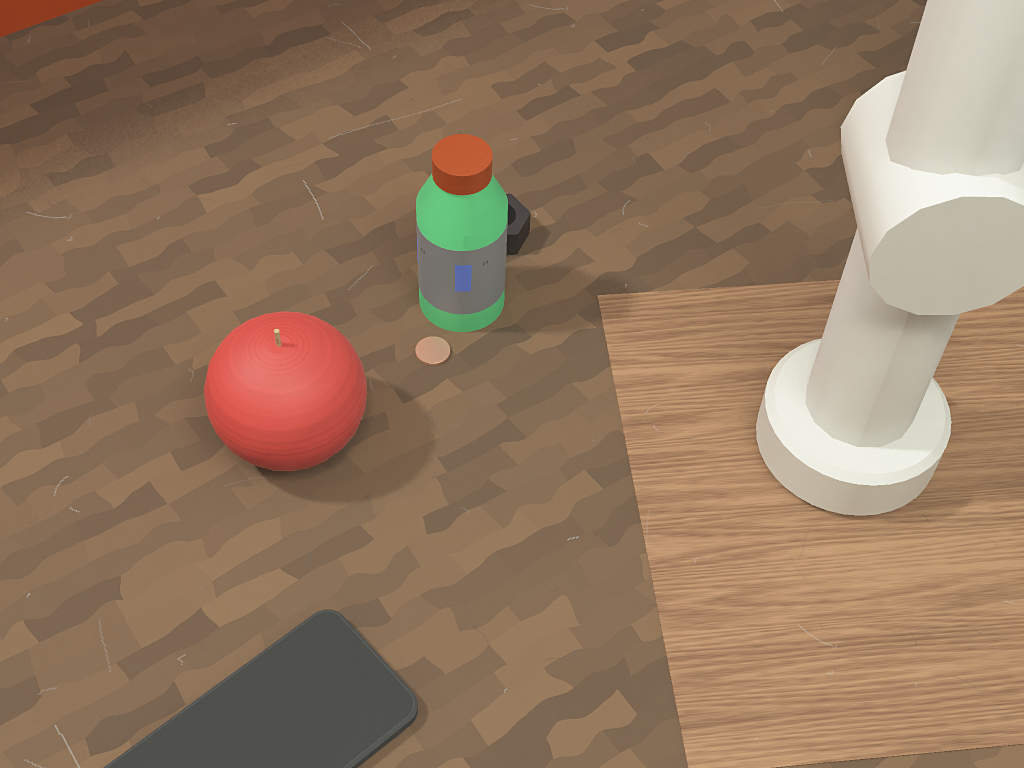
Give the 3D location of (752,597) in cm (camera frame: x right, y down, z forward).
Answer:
(11.4, 10.1, 66.9)

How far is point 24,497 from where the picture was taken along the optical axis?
27.24 inches

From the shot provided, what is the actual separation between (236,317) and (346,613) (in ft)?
0.635

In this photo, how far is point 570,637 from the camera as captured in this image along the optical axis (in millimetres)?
654

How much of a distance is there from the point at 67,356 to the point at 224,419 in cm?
13.4

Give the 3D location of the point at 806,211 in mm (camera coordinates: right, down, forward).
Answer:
(173, -101, 828)

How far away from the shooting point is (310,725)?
0.615 m

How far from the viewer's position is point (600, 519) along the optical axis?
694 millimetres

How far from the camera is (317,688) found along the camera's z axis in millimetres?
626

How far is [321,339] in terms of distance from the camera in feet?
2.199

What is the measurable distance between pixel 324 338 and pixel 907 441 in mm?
286

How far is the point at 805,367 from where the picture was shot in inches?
27.96

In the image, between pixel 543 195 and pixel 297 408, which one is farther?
pixel 543 195

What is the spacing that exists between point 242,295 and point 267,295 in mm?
14

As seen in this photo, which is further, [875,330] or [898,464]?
[898,464]

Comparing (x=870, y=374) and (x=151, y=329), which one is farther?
(x=151, y=329)

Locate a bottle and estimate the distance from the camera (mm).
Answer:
(461, 236), 705 mm

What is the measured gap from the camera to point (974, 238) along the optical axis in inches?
21.60
